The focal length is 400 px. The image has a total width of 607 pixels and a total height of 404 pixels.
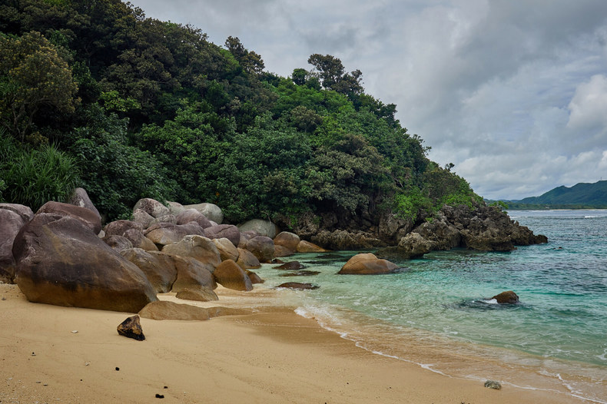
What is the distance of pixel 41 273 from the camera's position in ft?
21.2

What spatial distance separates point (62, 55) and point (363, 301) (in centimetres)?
2100

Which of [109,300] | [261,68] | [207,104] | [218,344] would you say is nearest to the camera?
[218,344]

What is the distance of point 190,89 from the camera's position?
31405 mm

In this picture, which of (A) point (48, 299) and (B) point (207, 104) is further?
(B) point (207, 104)

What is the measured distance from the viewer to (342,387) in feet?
14.2

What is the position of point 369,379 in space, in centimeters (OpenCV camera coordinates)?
(78, 208, 475)

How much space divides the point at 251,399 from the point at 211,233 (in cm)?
1572

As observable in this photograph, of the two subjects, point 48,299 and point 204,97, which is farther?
point 204,97

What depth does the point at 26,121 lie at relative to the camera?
18.5 m

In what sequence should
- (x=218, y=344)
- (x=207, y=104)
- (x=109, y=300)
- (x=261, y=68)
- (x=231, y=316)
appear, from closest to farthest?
1. (x=218, y=344)
2. (x=109, y=300)
3. (x=231, y=316)
4. (x=207, y=104)
5. (x=261, y=68)

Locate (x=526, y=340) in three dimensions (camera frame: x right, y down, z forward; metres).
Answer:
(4.05, 2.51, 7.18)

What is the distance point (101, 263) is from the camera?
6.83m

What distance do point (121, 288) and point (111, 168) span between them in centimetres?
1441

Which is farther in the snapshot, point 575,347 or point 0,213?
point 0,213

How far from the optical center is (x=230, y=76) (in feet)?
115

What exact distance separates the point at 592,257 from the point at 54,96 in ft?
90.5

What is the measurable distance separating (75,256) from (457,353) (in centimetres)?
629

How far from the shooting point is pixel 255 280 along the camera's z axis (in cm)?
1351

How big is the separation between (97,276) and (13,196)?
32.2 ft

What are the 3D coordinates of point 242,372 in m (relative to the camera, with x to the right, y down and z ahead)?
(-0.66, 1.85, 4.43)

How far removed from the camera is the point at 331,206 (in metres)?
31.0

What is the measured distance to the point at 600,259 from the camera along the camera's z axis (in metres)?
20.2
